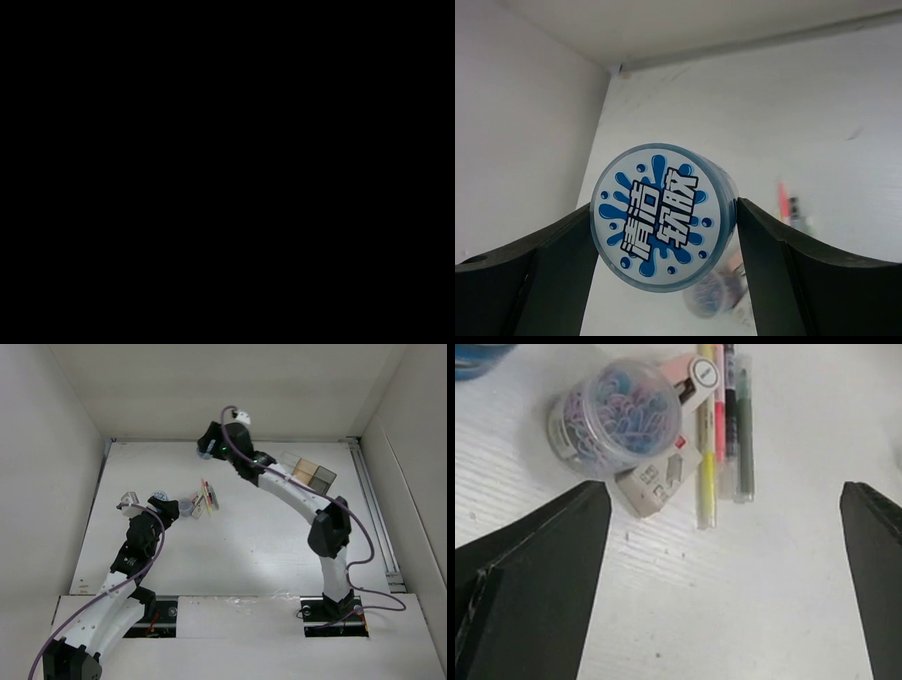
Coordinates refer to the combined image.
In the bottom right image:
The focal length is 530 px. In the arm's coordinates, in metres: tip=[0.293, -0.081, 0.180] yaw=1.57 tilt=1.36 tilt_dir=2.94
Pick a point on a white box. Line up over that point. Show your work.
White box: at (656, 483)
Where the gripper would land: (500, 565)
Error right in the picture ≈ 0.081 m
Error up in the picture ≈ 0.057 m
Picture right, in the arm's axes = (cos(yaw), sin(yaw)) = (cos(1.57), sin(1.57)) = (0.001, 1.000)
Picture up, in the arm's axes = (-sin(yaw), cos(yaw)) = (-1.000, 0.001)
Move = error right * picture right + error up * picture up = 0.081 * (0.001, 1.000) + 0.057 * (-1.000, 0.001) = (-0.057, 0.081) m
New position = tip + move = (0.293, -0.081) + (-0.057, 0.081) = (0.236, 0.000) m
Length of the move = sqrt((-0.057)^2 + 0.081^2) = 0.099 m
Lined up already (within 0.02 m)? 0.099 >= 0.02, so no
